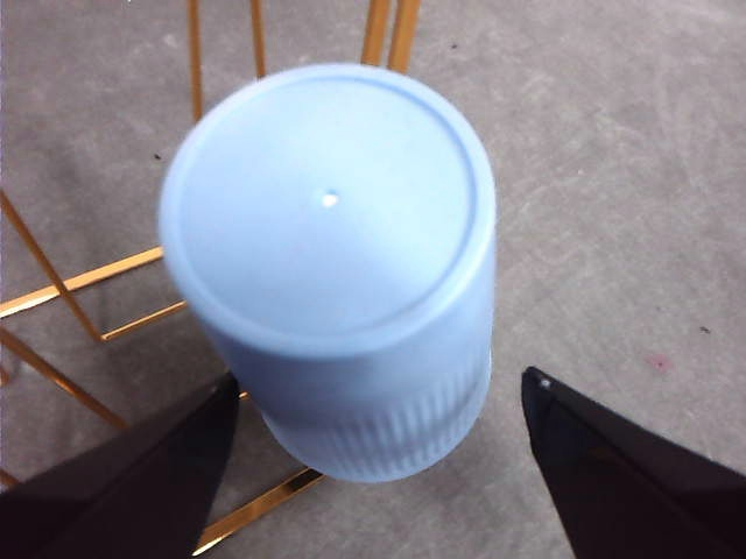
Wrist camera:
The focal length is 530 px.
Operator: Which ways, and how much each, should the gripper shift so its fingertips land on the ribbed light-blue plastic cup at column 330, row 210?
A. left by 0.01 m, then down by 0.05 m, then back by 0.03 m
B. left by 0.01 m, then up by 0.05 m, then back by 0.03 m
Robot: B. left by 0.01 m, then up by 0.05 m, then back by 0.03 m
